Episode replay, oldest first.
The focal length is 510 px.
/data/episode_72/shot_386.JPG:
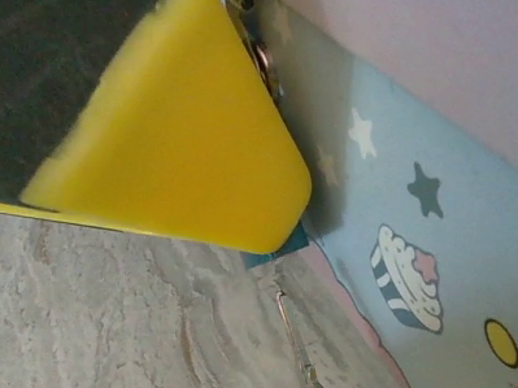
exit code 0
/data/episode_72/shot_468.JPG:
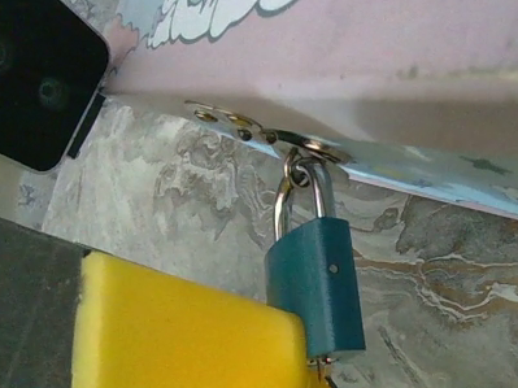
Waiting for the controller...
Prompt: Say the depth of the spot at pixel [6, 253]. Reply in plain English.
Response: Roughly 8.5 centimetres from the viewpoint.

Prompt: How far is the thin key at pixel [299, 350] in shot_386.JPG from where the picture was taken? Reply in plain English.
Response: 14.7 centimetres from the camera.

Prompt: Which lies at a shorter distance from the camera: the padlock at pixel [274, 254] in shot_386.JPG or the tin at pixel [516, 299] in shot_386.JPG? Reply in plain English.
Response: the tin

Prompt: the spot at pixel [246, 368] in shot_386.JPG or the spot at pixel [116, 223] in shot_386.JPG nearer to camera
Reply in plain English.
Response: The spot at pixel [116, 223] in shot_386.JPG, I think.

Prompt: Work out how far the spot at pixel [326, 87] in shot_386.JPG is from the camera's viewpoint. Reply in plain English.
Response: I'd say 7.5 centimetres.

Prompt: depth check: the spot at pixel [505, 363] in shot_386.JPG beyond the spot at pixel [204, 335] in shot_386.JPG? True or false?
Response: false

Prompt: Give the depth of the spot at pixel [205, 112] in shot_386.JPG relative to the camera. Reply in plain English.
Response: Roughly 7.1 centimetres.

